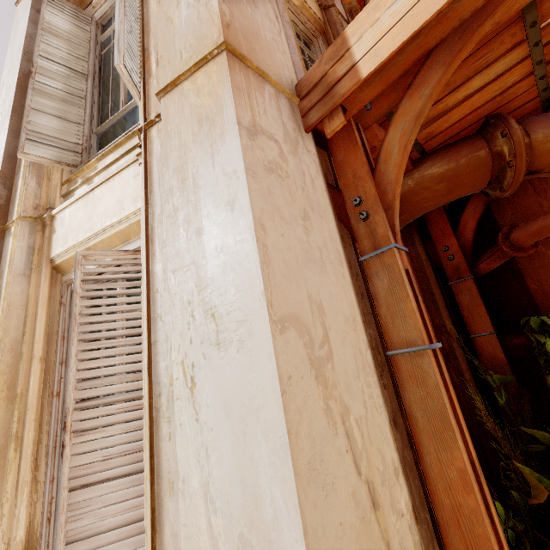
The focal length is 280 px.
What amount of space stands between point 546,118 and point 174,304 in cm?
322

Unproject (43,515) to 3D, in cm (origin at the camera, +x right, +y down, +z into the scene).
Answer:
(-162, 168, 192)

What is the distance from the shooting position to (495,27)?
1.54 metres

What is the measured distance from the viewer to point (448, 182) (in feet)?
8.10

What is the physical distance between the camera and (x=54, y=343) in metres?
2.30

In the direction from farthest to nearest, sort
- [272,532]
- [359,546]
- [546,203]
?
[546,203]
[359,546]
[272,532]

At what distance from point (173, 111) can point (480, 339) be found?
331 cm

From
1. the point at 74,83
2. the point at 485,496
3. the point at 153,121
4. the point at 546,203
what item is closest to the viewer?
the point at 485,496

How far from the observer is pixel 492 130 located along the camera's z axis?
234cm

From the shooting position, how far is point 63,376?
2.24m

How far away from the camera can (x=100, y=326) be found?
1797mm

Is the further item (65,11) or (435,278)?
(65,11)

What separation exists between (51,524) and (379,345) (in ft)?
8.48

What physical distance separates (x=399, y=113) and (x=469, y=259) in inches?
78.1

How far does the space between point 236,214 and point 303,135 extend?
0.94m

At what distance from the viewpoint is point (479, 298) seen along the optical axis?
9.18 feet

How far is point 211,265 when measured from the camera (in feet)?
3.98

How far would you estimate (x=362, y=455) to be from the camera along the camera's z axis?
3.65 ft

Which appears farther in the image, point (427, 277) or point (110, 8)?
point (110, 8)

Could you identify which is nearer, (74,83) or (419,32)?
(419,32)

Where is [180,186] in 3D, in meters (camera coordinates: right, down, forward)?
(-0.49, -0.46, 1.43)

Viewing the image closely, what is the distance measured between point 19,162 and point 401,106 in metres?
3.65

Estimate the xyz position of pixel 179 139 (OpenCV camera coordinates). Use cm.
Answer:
(-53, -75, 152)
